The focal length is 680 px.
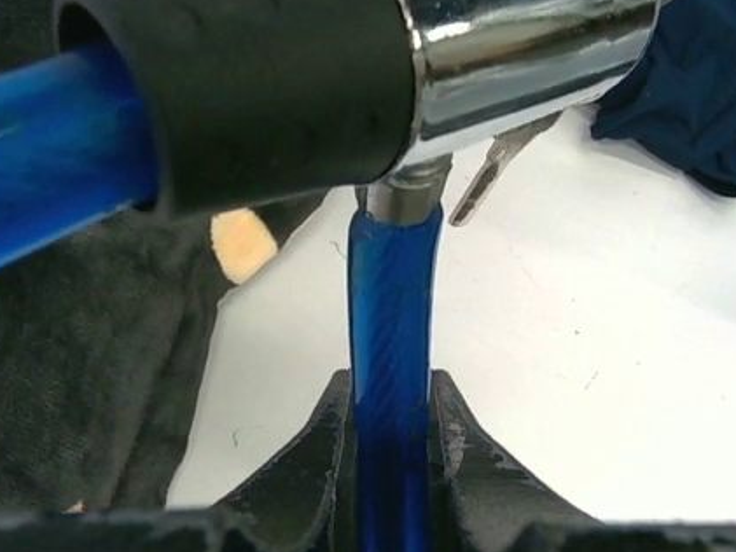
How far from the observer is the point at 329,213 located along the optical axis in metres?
0.458

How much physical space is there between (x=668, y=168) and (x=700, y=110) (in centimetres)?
4.4

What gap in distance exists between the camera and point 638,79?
46.3cm

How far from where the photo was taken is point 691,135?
1.519 ft

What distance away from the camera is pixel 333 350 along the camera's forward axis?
0.410 m

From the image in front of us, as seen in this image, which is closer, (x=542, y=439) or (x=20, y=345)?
(x=20, y=345)

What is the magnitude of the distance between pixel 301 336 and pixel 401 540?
0.317 metres

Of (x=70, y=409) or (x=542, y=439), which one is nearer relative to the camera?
(x=70, y=409)

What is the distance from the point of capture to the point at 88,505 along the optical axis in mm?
300

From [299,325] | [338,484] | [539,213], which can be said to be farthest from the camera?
[539,213]

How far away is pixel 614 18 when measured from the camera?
0.225ft

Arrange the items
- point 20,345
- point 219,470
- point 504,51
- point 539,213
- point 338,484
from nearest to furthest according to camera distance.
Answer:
1. point 504,51
2. point 338,484
3. point 20,345
4. point 219,470
5. point 539,213

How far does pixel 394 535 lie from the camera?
0.330 feet

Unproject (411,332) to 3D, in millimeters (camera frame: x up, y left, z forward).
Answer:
(-8, -6, 97)

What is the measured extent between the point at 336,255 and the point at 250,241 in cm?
7.1

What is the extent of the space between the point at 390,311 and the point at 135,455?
274 mm

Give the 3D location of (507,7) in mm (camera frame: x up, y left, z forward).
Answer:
(24, -13, 61)

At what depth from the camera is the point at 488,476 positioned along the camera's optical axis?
8.6 cm

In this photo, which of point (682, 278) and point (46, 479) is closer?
point (46, 479)

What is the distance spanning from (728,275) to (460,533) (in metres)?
0.440

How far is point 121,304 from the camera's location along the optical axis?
12.40 inches

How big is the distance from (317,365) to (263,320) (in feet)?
0.147

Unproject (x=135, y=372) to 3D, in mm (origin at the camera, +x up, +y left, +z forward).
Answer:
(-46, 109, 325)
